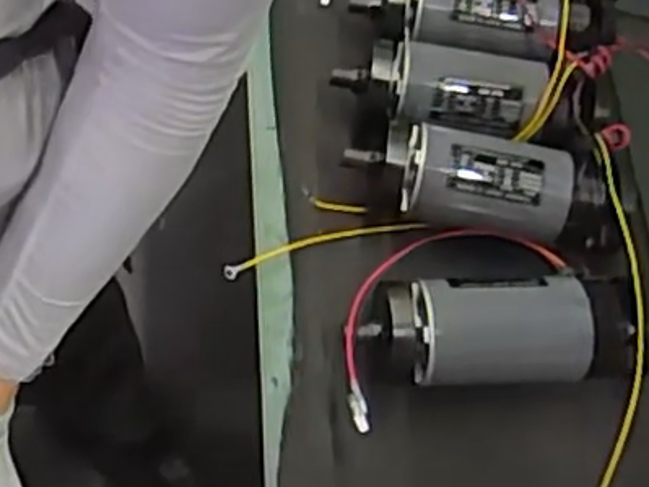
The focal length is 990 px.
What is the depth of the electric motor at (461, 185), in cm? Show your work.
Edges: (342, 156), (612, 209)
True size ≈ 21.8 cm
Size in the image = sqrt((612 - 342)^2 + (209 - 156)^2) = 275 px
Distance from the camera = focal length * true size / size in the image = 990 * 21.8 / 275 = 78.5 cm
